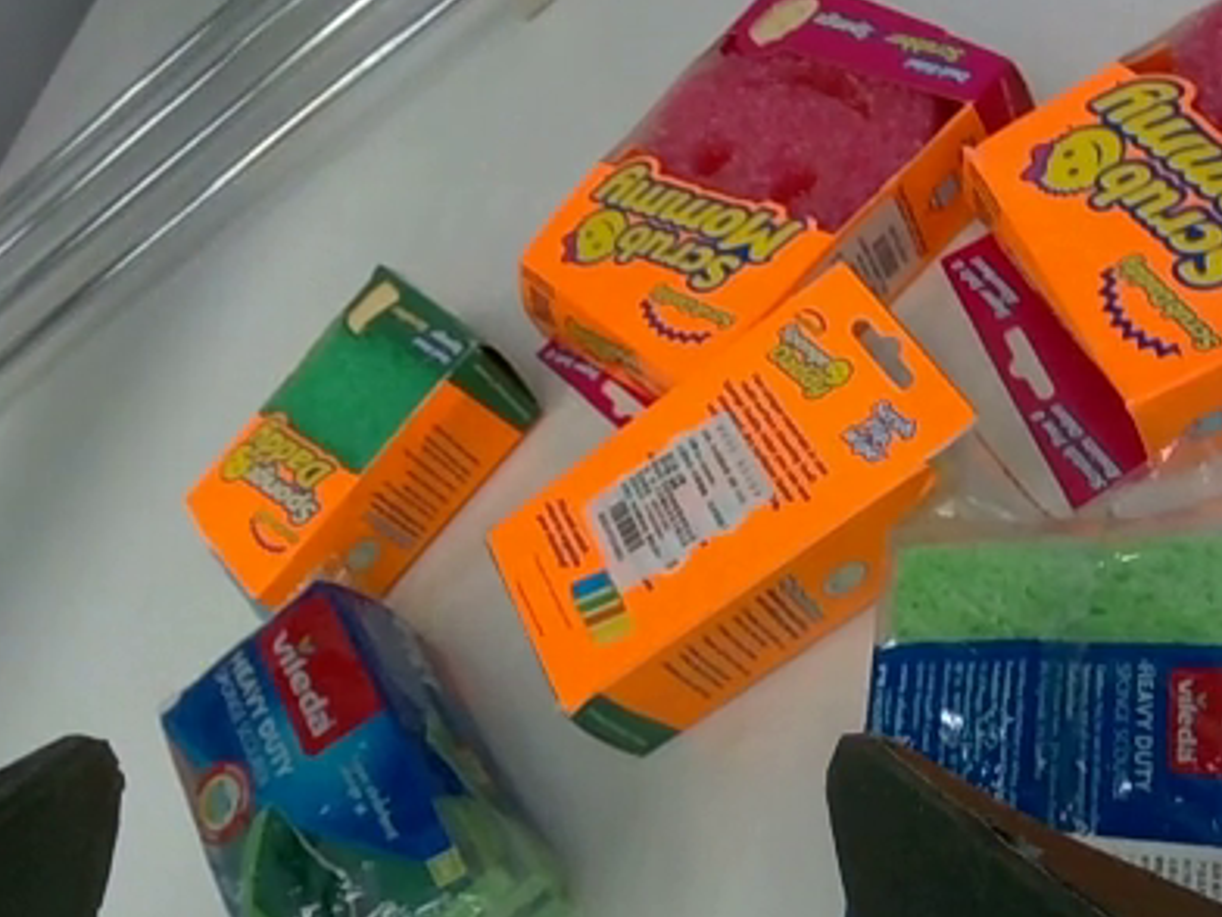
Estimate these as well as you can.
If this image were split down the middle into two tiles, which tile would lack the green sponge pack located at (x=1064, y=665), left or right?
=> Left
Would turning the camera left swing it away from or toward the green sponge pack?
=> Away from
